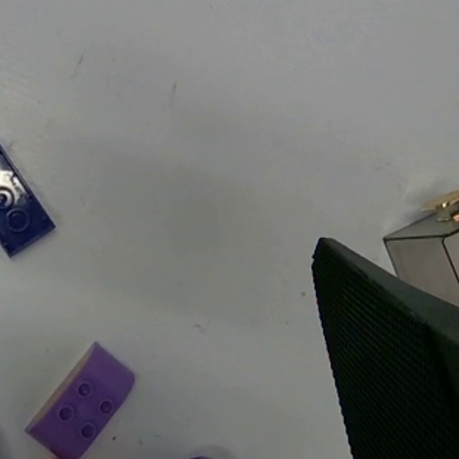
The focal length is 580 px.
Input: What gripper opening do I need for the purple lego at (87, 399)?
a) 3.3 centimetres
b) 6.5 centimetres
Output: a
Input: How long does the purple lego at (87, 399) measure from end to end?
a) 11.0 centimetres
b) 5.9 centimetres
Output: b
